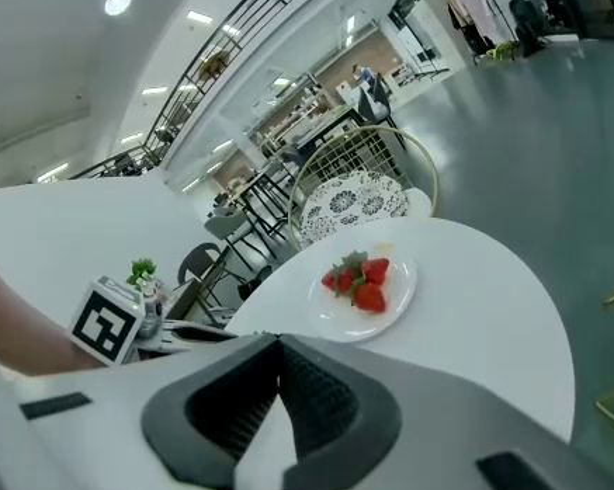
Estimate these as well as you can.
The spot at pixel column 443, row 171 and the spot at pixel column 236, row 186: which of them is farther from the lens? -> The spot at pixel column 236, row 186, it's more distant.
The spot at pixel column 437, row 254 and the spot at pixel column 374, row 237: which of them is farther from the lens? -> The spot at pixel column 374, row 237, it's more distant.
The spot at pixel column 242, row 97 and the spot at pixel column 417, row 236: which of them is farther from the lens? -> The spot at pixel column 242, row 97, it's more distant.
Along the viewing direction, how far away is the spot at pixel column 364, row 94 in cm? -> Roughly 154 centimeters.
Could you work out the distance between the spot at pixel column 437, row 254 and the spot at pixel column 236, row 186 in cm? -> My estimate is 302 centimeters.
